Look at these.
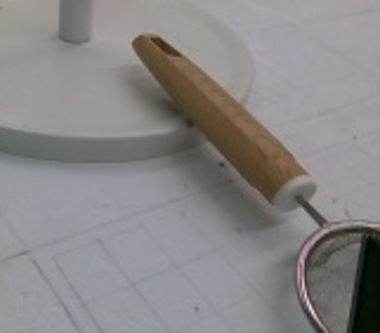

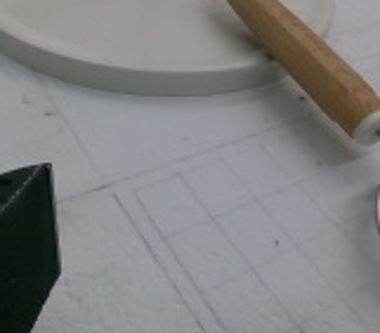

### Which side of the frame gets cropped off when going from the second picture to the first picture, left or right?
left

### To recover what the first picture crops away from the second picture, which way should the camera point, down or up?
down

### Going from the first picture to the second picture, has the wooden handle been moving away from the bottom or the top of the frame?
the bottom

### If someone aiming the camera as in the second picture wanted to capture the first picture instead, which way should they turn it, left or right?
right

